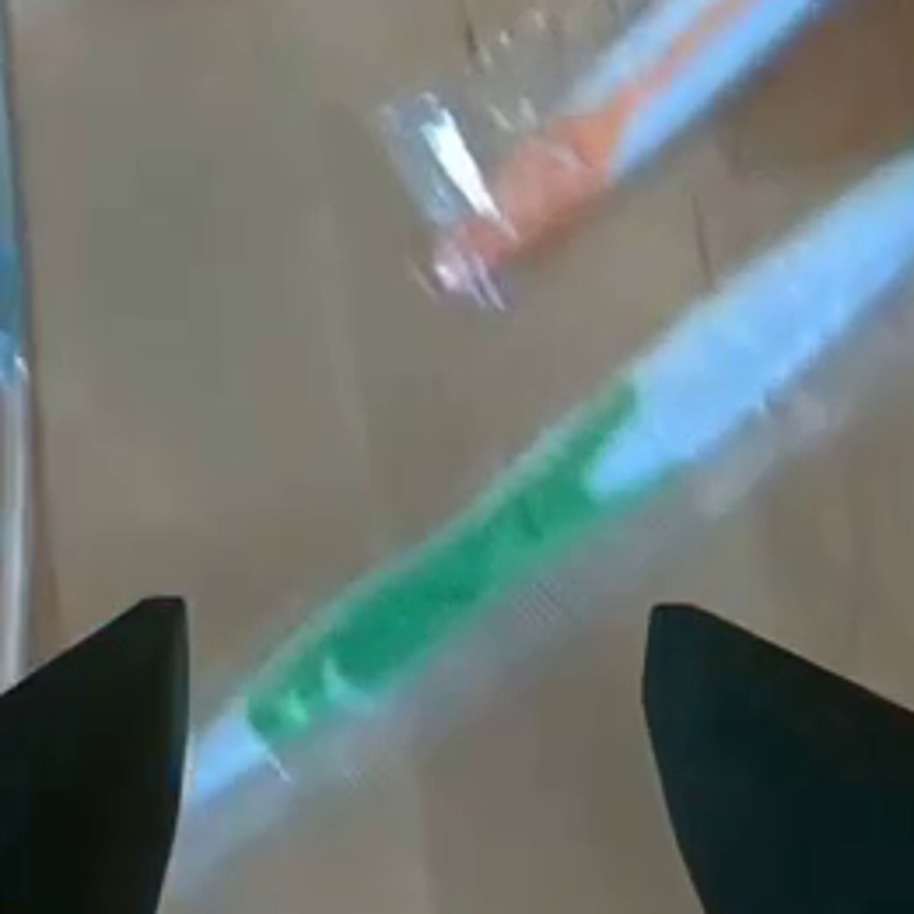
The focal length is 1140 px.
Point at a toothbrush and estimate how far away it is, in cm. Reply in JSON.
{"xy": [747, 344], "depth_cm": 14.1}
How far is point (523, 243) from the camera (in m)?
0.148
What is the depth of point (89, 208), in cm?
15.9
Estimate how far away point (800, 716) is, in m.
0.080
